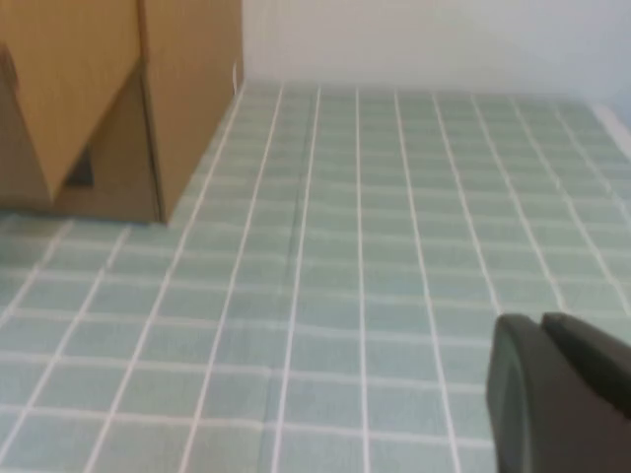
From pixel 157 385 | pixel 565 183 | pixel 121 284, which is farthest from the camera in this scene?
pixel 565 183

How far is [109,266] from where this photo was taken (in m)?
0.45

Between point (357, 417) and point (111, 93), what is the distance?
0.24 m

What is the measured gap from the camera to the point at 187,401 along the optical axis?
0.35 m

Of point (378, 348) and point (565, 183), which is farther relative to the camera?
point (565, 183)

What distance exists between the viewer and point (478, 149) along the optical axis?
63.1cm

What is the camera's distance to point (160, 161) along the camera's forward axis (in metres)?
0.46

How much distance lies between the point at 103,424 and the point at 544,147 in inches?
20.43

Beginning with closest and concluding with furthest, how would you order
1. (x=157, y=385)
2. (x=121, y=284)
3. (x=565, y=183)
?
(x=157, y=385)
(x=121, y=284)
(x=565, y=183)

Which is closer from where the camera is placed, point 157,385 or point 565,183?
point 157,385

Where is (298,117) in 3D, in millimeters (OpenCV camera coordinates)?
(-11, -143, 677)

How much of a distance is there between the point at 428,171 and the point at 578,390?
20.44 inches

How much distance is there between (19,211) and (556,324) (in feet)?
1.59

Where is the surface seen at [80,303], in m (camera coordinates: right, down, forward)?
(-0.156, 0.041, 0.411)

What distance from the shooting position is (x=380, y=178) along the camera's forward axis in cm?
57.0

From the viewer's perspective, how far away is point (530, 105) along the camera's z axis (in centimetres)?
72.9

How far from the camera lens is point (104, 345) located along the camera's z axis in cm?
38.0

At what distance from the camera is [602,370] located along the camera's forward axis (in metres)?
0.09

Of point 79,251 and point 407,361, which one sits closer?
point 407,361

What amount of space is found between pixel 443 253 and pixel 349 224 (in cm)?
8.2

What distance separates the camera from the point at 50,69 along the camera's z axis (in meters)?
0.28

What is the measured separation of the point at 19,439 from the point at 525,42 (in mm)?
661

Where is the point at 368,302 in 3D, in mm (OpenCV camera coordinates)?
(43, 42, 424)
